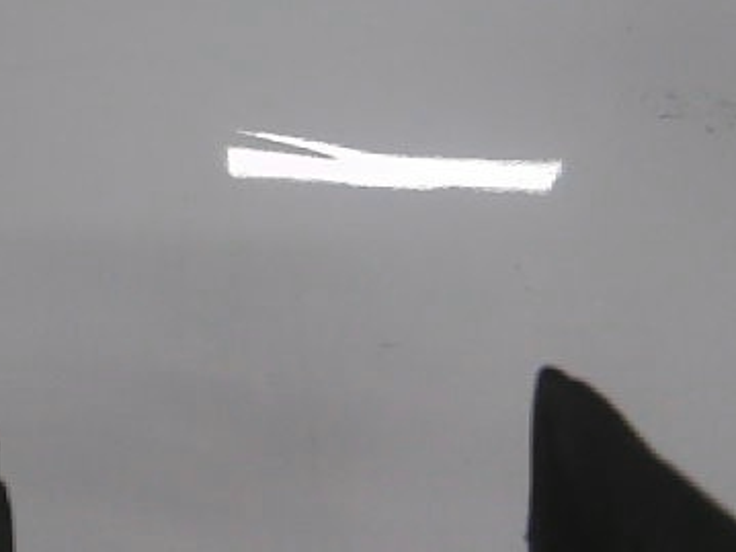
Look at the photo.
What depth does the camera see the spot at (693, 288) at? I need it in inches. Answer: 15 inches, roughly.
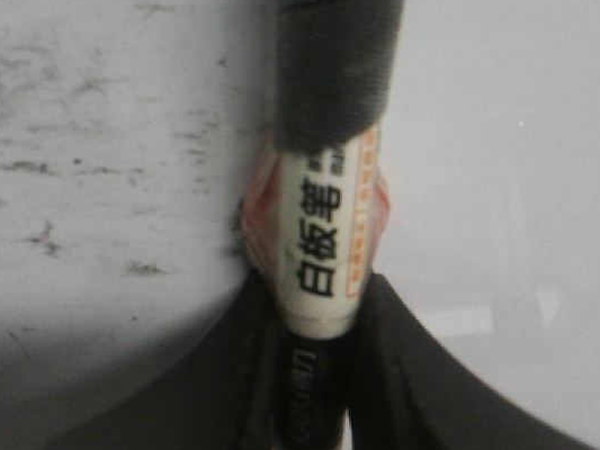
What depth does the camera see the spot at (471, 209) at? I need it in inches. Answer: 5 inches, roughly.
